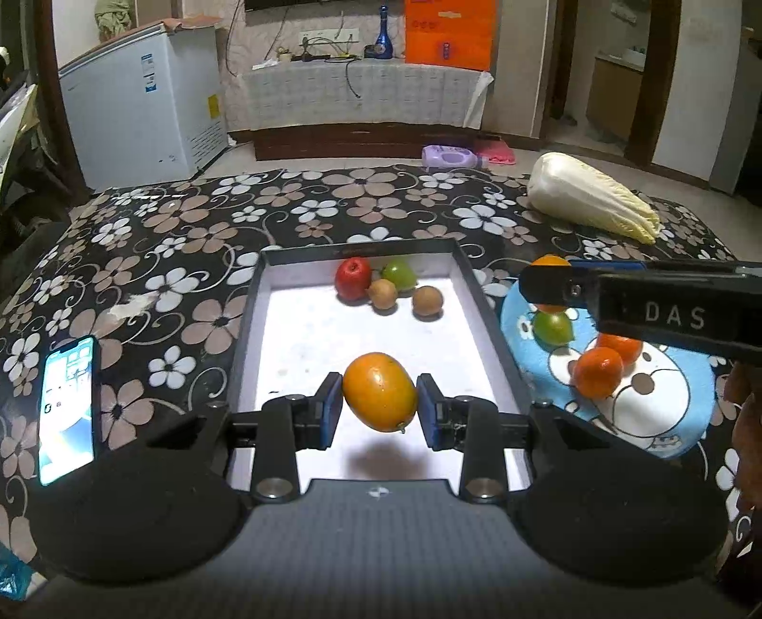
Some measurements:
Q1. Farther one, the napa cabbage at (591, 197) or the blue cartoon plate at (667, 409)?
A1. the napa cabbage

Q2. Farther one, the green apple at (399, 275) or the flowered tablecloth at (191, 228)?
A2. the flowered tablecloth

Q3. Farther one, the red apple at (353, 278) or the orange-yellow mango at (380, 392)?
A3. the red apple

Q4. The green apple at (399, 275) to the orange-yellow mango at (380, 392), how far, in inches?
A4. 6.9 in

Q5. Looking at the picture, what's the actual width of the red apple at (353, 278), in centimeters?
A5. 3.1 cm

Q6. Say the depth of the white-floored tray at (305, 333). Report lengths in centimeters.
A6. 28.4 cm

